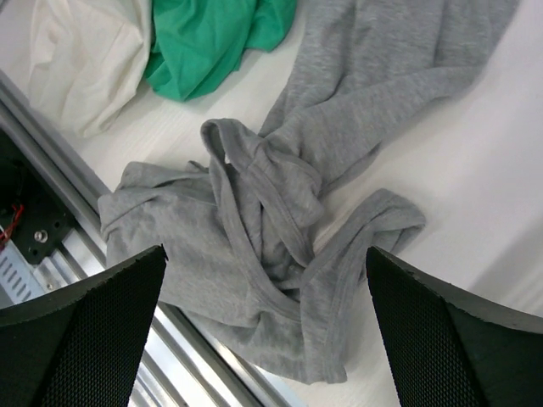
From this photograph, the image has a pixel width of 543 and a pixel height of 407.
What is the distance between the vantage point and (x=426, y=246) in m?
0.263

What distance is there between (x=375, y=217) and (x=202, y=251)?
0.137 m

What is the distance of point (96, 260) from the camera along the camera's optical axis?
346 millimetres

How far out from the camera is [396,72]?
262 millimetres

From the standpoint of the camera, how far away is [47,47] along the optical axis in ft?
1.193

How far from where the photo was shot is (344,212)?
0.284 m

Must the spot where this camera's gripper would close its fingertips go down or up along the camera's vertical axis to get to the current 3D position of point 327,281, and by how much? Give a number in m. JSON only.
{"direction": "down", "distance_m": 0.035}

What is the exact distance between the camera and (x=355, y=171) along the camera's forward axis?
0.278m

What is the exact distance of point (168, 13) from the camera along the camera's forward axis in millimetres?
291

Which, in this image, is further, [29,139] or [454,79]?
[29,139]

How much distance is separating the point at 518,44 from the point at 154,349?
0.411 meters

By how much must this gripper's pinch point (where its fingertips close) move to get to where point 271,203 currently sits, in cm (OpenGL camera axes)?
(0.3, 2.3, -9.8)

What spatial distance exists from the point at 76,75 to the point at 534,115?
0.413 meters

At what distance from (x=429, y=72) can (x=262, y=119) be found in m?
0.146

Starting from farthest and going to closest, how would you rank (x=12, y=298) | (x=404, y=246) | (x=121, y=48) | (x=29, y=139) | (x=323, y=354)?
(x=29, y=139) > (x=12, y=298) > (x=121, y=48) > (x=404, y=246) > (x=323, y=354)

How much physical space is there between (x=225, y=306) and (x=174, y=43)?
0.775 feet

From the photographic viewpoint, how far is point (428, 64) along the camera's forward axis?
257 mm

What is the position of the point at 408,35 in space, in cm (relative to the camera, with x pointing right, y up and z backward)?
(10.6, 13.2, -25.4)

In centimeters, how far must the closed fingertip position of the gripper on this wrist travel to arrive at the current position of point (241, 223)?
10.1

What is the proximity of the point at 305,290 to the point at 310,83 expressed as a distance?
17.1 centimetres

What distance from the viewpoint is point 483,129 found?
10.33 inches

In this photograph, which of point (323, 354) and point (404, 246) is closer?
point (323, 354)

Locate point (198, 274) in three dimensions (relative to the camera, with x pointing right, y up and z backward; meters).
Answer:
(-0.058, -0.054, -0.264)

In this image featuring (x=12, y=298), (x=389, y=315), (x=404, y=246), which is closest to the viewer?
(x=389, y=315)

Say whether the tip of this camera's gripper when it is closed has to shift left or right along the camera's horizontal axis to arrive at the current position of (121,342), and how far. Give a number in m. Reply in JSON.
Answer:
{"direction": "left", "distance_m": 0.045}

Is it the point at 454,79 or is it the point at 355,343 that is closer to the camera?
the point at 454,79

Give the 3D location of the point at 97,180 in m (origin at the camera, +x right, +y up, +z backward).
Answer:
(-0.191, 0.029, -0.363)
